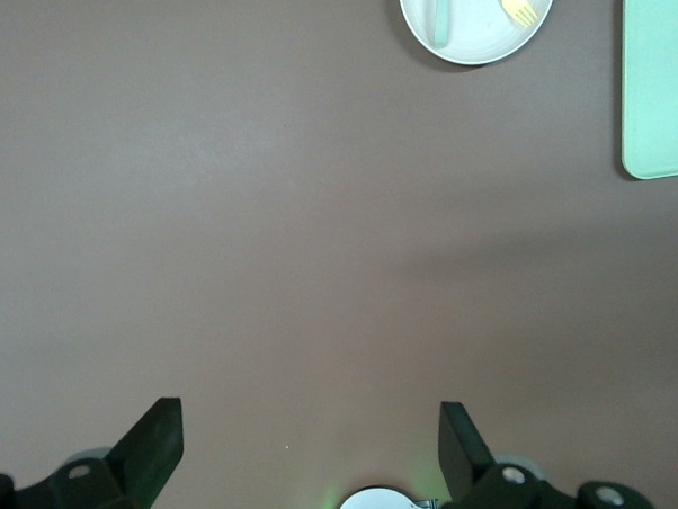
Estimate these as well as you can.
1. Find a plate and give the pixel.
476,42
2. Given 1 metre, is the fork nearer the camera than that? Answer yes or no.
Yes
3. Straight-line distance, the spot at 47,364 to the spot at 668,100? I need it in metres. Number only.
1.006
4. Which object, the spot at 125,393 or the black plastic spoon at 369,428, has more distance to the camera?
No black plastic spoon in view
